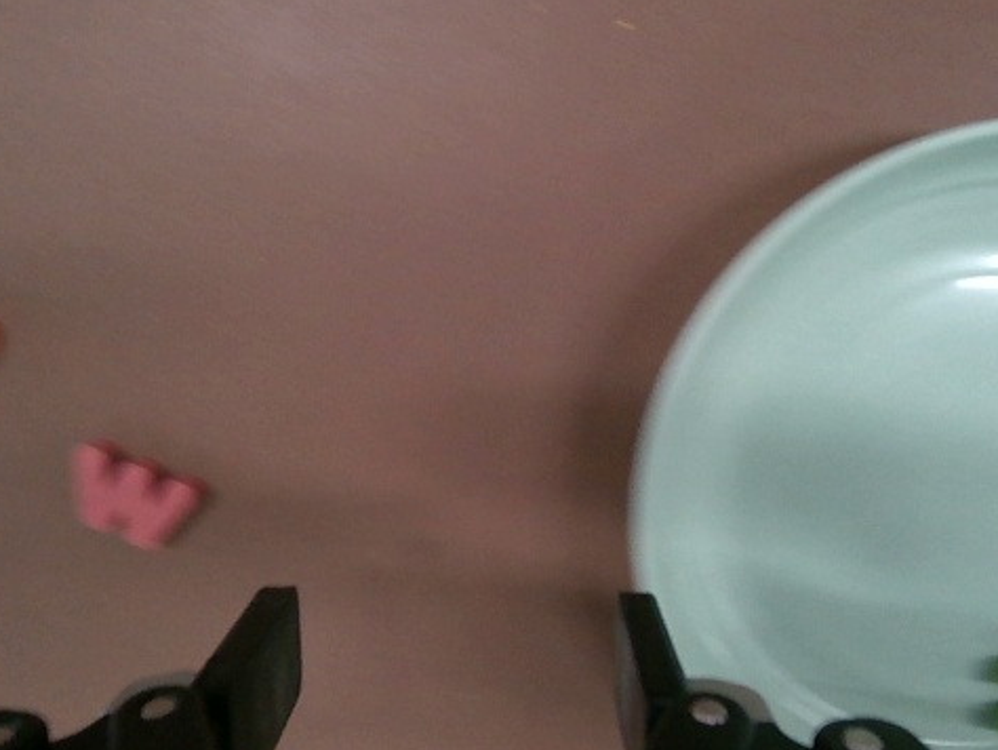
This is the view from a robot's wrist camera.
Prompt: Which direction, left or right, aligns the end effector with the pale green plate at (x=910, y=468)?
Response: Right

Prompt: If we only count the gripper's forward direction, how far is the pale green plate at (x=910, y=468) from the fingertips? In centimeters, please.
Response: 6.2 centimeters

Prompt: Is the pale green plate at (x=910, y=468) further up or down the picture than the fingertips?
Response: Up

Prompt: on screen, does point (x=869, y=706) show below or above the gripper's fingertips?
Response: Below

